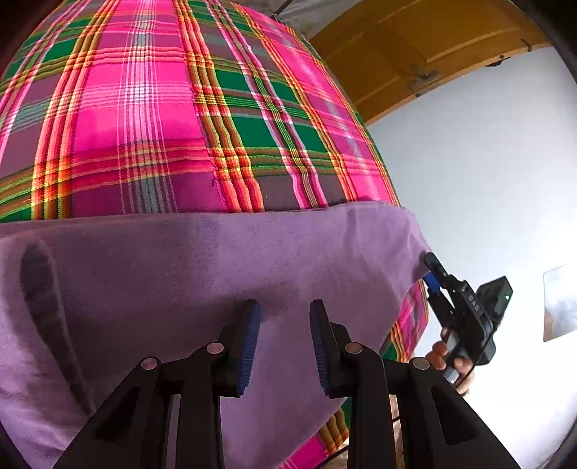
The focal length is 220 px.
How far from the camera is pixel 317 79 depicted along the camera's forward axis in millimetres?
303

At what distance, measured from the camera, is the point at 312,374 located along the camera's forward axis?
14.0 centimetres

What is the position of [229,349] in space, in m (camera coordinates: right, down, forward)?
(-0.023, 0.040, 0.079)

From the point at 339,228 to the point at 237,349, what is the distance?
140 mm

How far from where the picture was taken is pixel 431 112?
33.11 inches

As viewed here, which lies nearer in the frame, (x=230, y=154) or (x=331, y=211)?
(x=230, y=154)

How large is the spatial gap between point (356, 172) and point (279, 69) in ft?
0.607

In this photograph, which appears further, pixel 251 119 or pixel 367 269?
pixel 367 269

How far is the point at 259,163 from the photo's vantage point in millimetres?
166

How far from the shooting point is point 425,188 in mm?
1006

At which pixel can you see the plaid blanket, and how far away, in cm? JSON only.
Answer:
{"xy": [151, 119], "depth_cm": 11.4}

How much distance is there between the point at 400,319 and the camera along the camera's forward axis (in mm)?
257

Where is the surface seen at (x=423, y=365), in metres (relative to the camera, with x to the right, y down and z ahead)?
(0.053, 0.046, 0.066)

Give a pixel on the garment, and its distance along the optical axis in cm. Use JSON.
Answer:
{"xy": [216, 271], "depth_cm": 11.2}

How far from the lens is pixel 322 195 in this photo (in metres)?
0.208

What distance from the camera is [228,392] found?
0.065m

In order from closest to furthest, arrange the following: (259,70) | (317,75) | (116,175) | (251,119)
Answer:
(116,175)
(251,119)
(259,70)
(317,75)

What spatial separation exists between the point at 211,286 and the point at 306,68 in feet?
1.270

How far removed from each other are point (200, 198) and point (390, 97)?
1.136 meters
